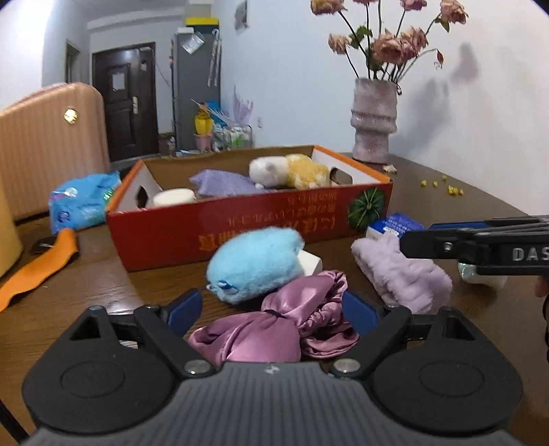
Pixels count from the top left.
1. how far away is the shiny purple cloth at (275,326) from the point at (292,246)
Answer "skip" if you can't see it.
About 7.9 centimetres.
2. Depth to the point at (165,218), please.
I'd estimate 22.5 centimetres.
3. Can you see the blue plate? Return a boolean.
False
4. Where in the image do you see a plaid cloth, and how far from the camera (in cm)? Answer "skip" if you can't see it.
skip
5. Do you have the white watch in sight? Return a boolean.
False
